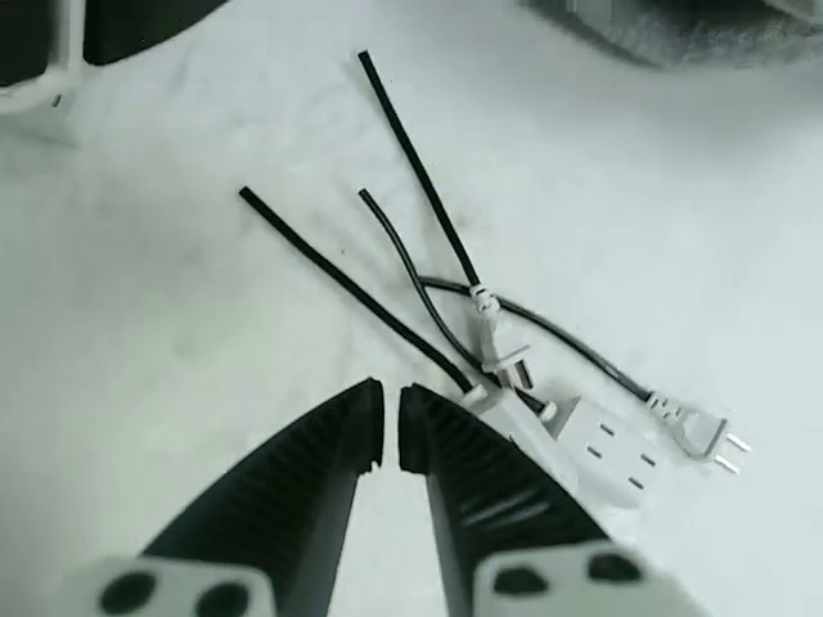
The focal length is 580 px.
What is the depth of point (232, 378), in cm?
24.0
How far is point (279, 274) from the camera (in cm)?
25.5
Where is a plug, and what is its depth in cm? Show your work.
Location: (701, 433)
Opposite edges: (688, 455), (704, 412)
Span in the image = √((704 − 688)² + (455 − 412)²) = 46 px
Physical span ≈ 2.3 cm
Depth = focal length × physical span / span in the image = 580 × 2.3 / 46 = 29.0 cm
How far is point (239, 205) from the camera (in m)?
0.258
